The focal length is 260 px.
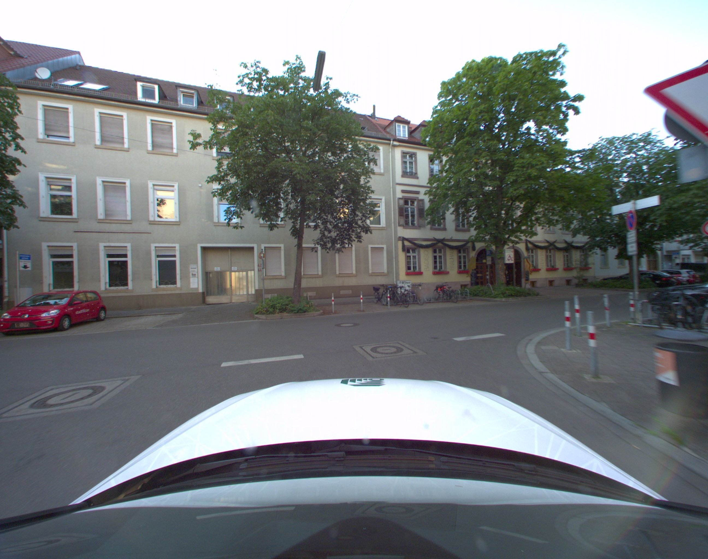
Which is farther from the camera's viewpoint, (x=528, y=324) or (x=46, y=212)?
(x=46, y=212)

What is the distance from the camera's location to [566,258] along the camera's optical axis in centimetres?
2637

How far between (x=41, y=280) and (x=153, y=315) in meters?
6.58

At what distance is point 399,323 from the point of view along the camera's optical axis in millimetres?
8654

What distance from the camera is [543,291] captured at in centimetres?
1948

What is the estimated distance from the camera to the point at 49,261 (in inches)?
563

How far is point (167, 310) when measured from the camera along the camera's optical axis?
14984mm

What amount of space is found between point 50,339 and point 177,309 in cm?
689

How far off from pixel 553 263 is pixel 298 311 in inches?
1033

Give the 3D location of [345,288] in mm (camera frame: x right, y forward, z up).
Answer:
(-964, 19236, -721)

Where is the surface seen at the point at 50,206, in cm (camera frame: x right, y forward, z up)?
(-1681, 1444, 383)

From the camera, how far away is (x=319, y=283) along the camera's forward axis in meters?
18.7

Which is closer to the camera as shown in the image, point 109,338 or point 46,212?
point 109,338

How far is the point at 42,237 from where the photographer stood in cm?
1416

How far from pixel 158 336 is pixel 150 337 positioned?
0.65 ft

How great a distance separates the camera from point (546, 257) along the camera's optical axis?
25511mm

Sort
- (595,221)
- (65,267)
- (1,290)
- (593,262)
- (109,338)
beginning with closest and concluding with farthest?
(109,338) → (1,290) → (65,267) → (595,221) → (593,262)

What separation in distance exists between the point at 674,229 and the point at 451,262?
15144 mm

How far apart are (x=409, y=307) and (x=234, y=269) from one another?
460 inches

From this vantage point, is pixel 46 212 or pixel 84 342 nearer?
pixel 84 342

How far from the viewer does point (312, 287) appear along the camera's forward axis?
728 inches

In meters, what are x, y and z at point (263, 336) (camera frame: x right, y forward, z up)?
(-2.64, 7.34, -1.59)

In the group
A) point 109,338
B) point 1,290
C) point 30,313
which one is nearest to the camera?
point 109,338
